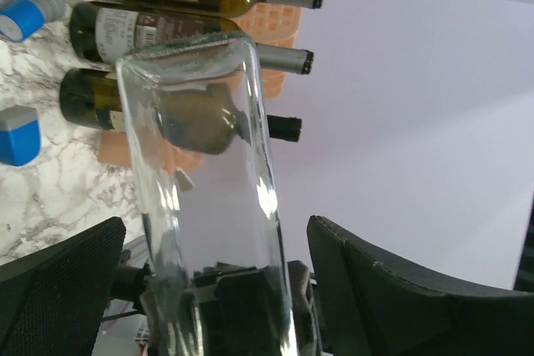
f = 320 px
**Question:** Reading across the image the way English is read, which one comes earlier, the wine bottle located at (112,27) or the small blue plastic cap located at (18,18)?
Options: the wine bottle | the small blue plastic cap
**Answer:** the small blue plastic cap

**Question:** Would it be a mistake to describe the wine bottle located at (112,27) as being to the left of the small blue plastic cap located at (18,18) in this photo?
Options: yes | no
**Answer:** yes

